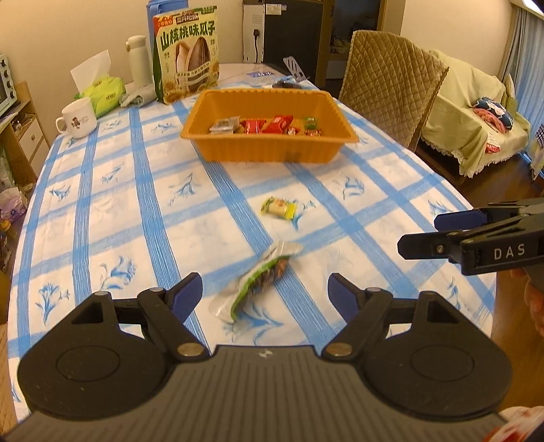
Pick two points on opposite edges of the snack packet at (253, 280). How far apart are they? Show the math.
True span ≈ 11.3 cm
Opposite edges: (217, 316), (293, 242)
Span in the image = sqrt((293 - 217)^2 + (316 - 242)^2) = 106 px
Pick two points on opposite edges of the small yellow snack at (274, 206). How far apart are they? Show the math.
True span ≈ 4.5 cm
Opposite edges: (262, 203), (295, 212)
Span in the image = sqrt((295 - 262)^2 + (212 - 203)^2) = 34 px
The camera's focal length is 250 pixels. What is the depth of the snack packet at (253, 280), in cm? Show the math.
Distance from the camera = focal length * true span / span in the image = 250 * 11.3 / 106 = 26.7 cm
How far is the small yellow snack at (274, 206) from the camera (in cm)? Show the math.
Distance from the camera = focal length * true span / span in the image = 250 * 4.5 / 34 = 33.1 cm
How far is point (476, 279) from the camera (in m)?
0.264
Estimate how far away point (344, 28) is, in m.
3.094
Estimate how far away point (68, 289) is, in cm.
24.0
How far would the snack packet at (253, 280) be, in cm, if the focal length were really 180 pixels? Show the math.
Distance from the camera = focal length * true span / span in the image = 180 * 11.3 / 106 = 19.2 cm
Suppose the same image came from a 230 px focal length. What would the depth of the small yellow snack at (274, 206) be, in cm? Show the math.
Distance from the camera = focal length * true span / span in the image = 230 * 4.5 / 34 = 30.4 cm
